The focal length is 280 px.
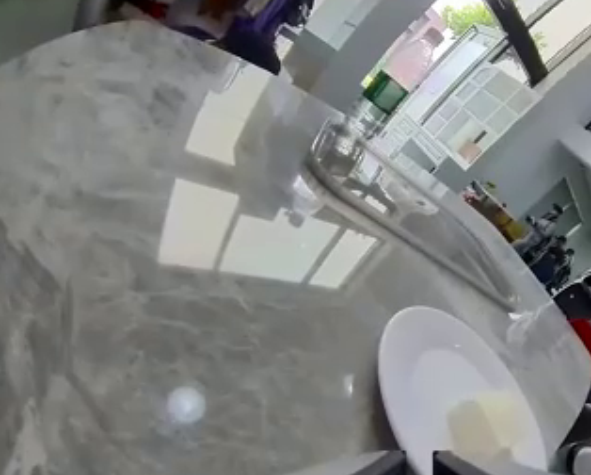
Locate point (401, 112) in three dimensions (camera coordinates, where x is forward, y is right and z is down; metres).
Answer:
(3.957, 1.396, -1.892)

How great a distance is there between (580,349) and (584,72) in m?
4.984

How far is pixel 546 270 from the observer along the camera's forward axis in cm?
259.8

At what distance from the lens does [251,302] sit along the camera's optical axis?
137 mm

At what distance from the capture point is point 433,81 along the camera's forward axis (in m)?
3.609

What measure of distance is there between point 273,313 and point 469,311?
0.210m

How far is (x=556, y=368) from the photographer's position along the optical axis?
256 mm

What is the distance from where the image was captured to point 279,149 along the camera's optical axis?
0.934ft

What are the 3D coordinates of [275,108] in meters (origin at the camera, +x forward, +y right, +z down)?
(0.378, -0.032, -0.162)

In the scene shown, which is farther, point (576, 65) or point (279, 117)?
point (576, 65)

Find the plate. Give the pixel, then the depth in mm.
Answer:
(426, 374), 120 mm

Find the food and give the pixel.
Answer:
(494, 430)

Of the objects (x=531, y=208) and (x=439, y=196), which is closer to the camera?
(x=439, y=196)

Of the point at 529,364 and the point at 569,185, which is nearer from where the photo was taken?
the point at 529,364

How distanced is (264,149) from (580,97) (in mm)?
5526

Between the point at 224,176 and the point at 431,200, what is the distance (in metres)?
0.409

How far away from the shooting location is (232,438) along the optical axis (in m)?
0.087

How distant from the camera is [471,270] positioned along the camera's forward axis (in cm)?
33.4

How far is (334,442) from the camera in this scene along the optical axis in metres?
0.096
